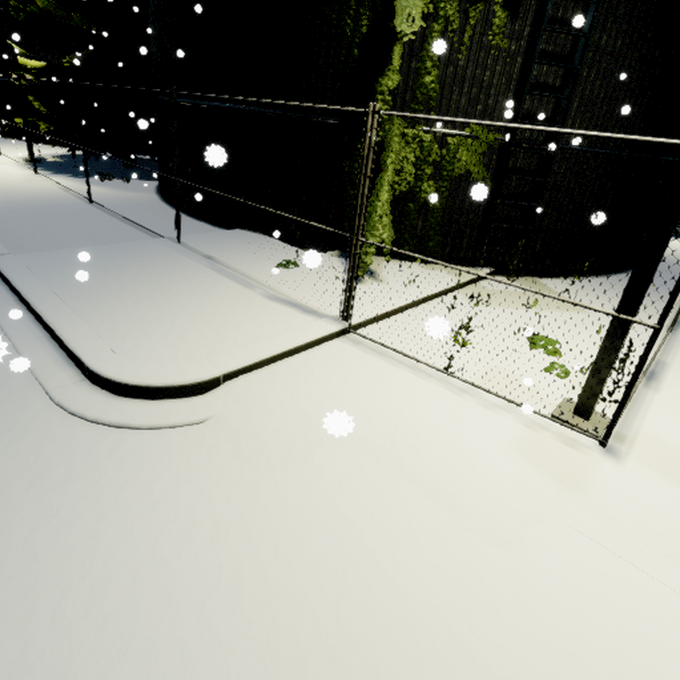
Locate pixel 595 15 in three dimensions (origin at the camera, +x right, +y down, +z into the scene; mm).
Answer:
(4592, -5858, 7423)

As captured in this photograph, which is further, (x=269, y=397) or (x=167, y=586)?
(x=269, y=397)

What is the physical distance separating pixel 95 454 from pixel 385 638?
9.53ft

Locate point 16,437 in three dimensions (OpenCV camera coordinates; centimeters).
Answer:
(-306, 91, 402)

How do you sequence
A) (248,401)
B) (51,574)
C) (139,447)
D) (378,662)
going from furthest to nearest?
(248,401), (139,447), (51,574), (378,662)

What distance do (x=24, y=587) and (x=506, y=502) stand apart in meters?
3.75

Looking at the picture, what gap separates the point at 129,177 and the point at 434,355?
15.5 m

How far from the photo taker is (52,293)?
6102 mm

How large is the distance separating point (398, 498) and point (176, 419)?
234 cm

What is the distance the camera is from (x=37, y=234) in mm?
9539

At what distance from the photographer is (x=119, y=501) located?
356cm

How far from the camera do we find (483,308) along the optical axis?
8108 millimetres

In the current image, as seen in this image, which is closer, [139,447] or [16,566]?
[16,566]

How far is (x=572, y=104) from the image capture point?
27.9 ft

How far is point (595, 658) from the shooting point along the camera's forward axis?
9.76 ft

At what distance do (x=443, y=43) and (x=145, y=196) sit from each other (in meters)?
12.3

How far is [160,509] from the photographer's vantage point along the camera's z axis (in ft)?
11.6

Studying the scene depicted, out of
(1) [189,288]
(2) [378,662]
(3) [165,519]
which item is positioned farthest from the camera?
(1) [189,288]

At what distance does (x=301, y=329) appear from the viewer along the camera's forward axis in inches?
237

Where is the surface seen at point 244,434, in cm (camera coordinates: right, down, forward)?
(-97, 94, 434)

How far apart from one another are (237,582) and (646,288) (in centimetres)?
455

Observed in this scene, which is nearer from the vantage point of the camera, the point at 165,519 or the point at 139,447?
the point at 165,519

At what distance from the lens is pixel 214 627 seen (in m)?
2.83
